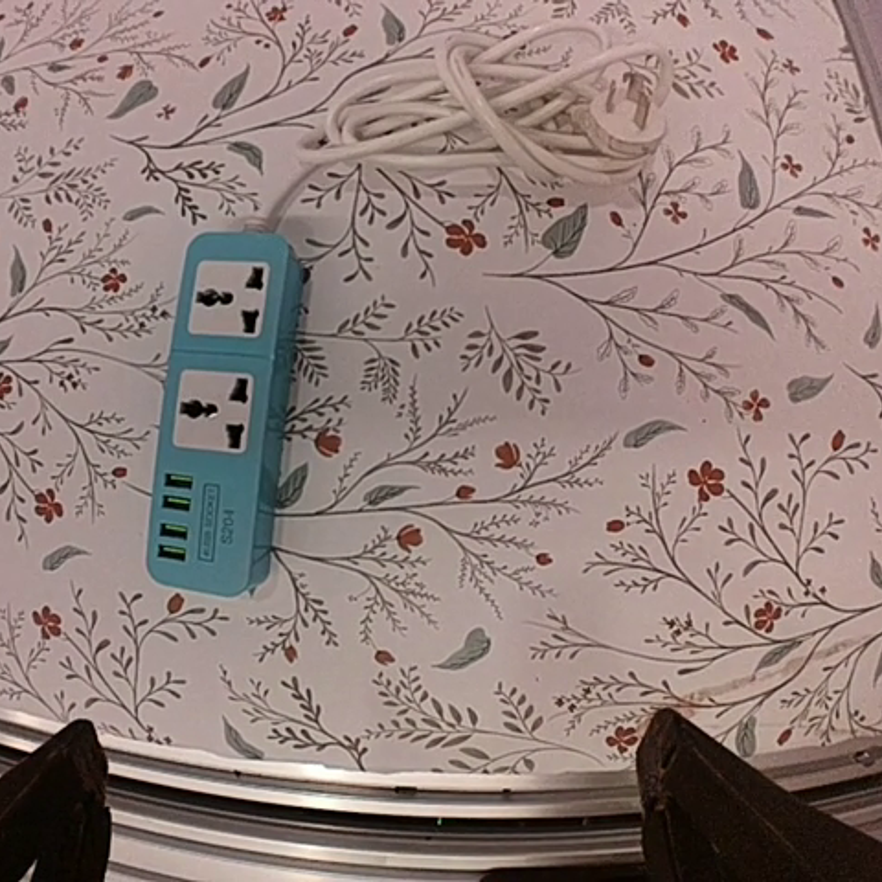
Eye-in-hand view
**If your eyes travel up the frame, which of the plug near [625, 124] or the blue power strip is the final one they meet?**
The plug.

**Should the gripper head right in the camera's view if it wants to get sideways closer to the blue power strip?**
No.

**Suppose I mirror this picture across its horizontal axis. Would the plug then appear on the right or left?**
Right.

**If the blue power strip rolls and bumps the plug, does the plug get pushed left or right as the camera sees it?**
Right.

